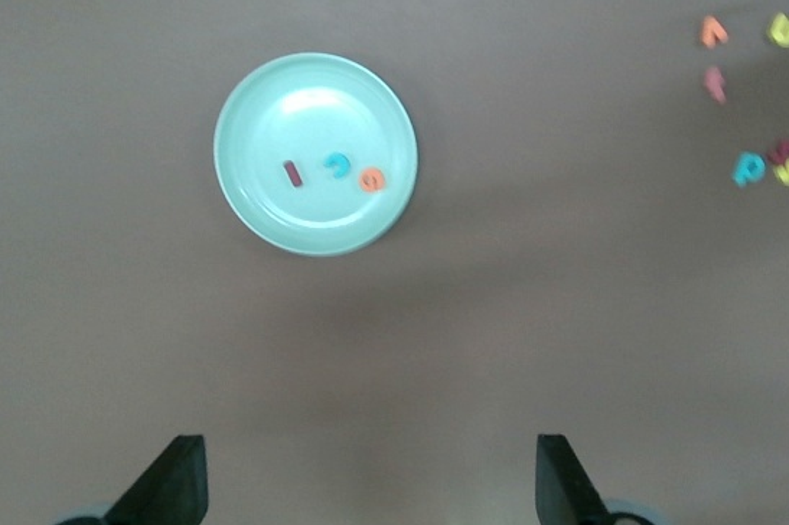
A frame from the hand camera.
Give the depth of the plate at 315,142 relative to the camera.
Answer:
22 inches
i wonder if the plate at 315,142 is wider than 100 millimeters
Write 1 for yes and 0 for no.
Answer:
1
